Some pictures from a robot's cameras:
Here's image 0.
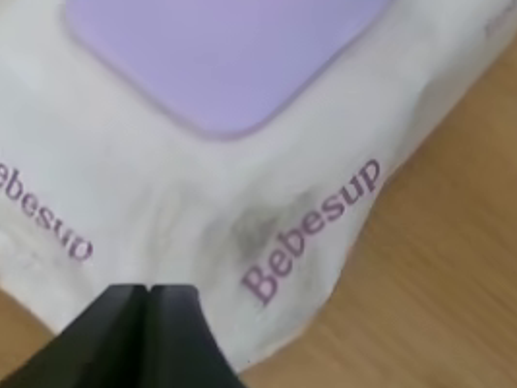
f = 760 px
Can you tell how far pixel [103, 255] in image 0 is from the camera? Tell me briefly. Somewhere near 7.4 inches.
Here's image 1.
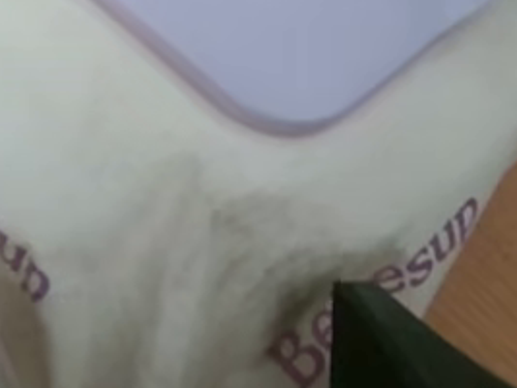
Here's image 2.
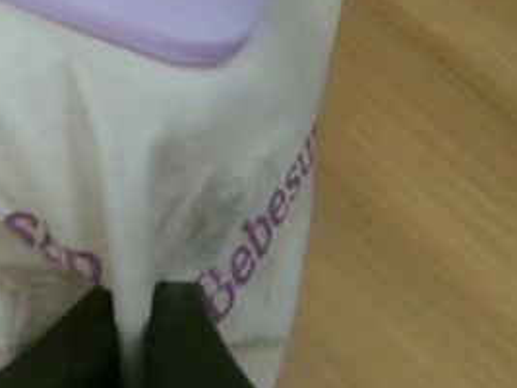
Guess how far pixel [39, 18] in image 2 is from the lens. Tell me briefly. 5.1 inches from the camera.
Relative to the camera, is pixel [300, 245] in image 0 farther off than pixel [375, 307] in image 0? No
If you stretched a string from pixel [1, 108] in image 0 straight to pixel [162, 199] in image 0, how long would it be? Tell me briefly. Around 2.0 inches.
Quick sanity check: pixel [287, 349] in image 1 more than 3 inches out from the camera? Yes
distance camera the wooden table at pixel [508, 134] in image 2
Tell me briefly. 11.7 inches or so.
